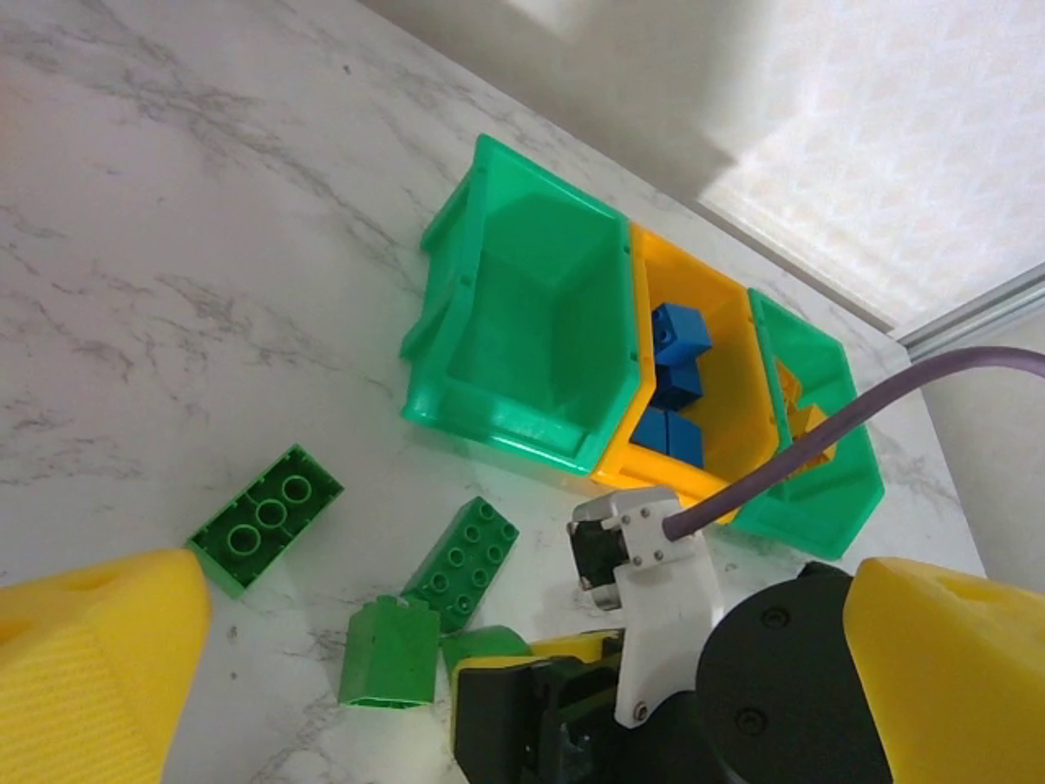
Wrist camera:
Side to side, the width of the tall green plastic brick near (387, 652) is about 0.04 m.
Between the tall green plastic brick near (387, 652) and the flat green eight-stud plastic brick near (461, 561), the one that lies farther from the camera is the flat green eight-stud plastic brick.
A string stretched from the tall green plastic brick near (387, 652) to the flat green eight-stud plastic brick near (461, 561) would measure 0.06 m.
